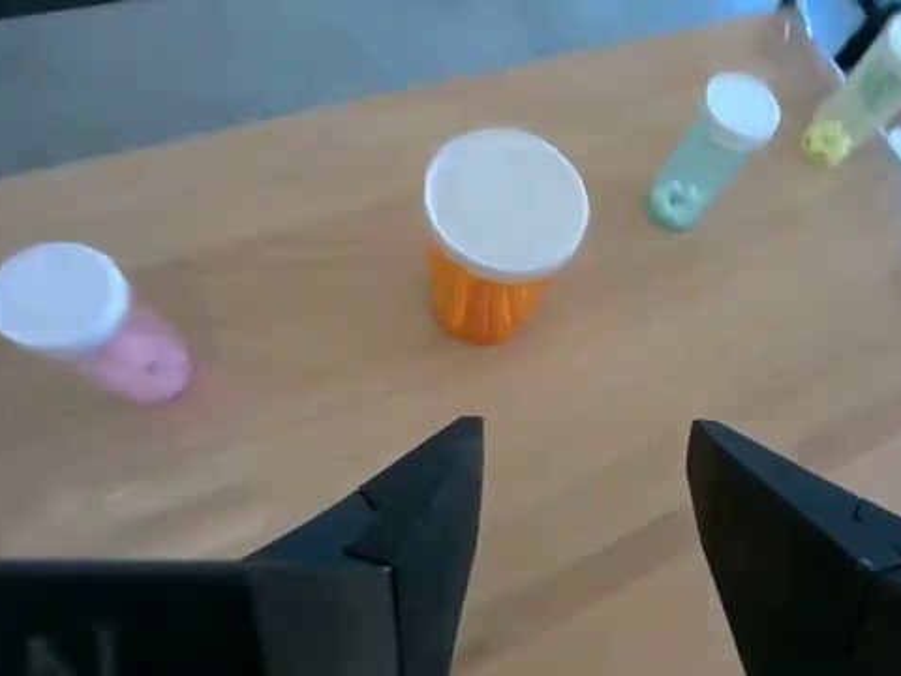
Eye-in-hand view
Operator: If this photo were rotated 90 degrees clockwise, would the bottle near (62,308) end up nearer the top or bottom?
Robot: top
Operator: In pixel coordinates with the origin at the top-left and y increasing downward, which has the larger y value: the white cap near (503,190) or the bottle near (62,308)?
Robot: the bottle
Operator: For a loop over y counting up from 0 in top-left-origin pixel coordinates, which is reached first, the bottle near (62,308) or the white cap near (503,190)?
Robot: the white cap
Operator: Swiping on a touchscreen showing this image from the white cap near (503,190) straight over to the bottle near (62,308), would the swipe go left or right?
Robot: left
